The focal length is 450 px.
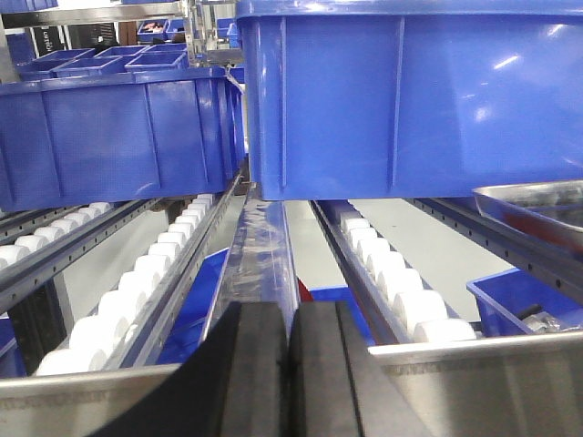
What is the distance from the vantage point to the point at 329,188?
16.74 inches

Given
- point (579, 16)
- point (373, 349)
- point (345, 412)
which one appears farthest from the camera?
point (579, 16)

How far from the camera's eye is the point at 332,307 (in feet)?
0.326

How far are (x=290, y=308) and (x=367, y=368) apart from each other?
17.6cm

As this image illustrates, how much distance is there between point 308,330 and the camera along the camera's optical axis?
9.1 cm

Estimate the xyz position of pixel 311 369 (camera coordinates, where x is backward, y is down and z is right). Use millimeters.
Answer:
(-78, 30, 5)

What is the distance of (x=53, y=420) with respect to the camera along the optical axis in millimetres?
164

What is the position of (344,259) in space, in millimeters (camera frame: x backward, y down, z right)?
(-372, 51, 53)

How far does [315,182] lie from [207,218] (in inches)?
7.21

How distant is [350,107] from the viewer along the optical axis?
0.399 metres

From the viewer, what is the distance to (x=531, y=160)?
1.386 feet

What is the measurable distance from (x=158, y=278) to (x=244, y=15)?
217 mm

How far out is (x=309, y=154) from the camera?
0.414 meters

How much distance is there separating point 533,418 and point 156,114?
548 millimetres

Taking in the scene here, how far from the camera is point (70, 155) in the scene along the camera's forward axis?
60.6 cm

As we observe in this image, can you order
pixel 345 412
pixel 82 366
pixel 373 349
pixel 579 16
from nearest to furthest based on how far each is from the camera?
1. pixel 345 412
2. pixel 373 349
3. pixel 82 366
4. pixel 579 16

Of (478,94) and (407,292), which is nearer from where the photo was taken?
(407,292)

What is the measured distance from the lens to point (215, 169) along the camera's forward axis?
0.645 meters

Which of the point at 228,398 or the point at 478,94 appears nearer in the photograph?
the point at 228,398

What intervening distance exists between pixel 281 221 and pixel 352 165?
0.090 metres

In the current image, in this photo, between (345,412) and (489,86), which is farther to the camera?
(489,86)

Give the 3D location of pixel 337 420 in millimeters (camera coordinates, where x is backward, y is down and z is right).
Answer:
(-67, 33, 8)

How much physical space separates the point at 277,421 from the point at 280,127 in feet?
1.145
